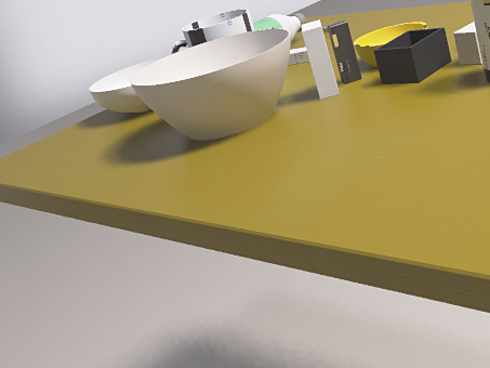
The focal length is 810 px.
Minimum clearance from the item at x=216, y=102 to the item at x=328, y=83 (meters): 0.015
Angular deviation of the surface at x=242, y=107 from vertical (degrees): 32
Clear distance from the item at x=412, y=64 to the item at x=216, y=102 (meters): 0.100
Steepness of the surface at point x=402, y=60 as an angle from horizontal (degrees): 90
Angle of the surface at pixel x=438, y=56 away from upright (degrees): 0
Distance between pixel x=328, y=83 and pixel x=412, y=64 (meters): 0.109
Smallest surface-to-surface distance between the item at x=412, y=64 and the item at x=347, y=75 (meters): 0.048
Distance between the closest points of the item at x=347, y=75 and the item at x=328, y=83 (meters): 0.009
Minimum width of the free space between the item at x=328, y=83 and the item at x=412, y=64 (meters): 0.054
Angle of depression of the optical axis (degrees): 20
